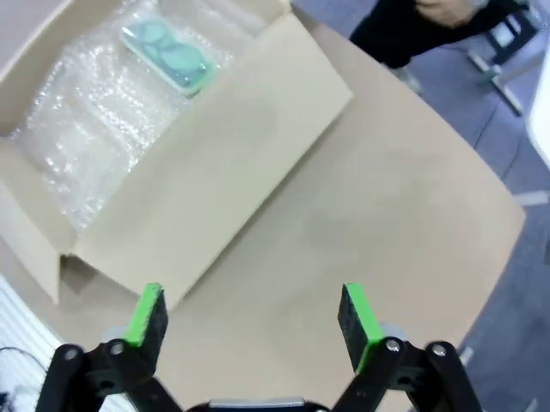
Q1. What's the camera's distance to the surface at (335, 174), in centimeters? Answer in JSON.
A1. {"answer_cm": 38.4}

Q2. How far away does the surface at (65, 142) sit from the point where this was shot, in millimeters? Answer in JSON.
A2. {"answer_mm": 349}

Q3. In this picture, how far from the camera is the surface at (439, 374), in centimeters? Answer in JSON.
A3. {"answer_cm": 7.7}

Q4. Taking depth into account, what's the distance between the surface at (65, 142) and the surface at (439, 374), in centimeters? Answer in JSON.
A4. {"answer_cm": 45.6}

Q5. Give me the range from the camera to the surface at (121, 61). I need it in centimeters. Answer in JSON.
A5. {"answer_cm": 35.9}

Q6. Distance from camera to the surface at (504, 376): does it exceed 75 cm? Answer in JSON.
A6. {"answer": true}

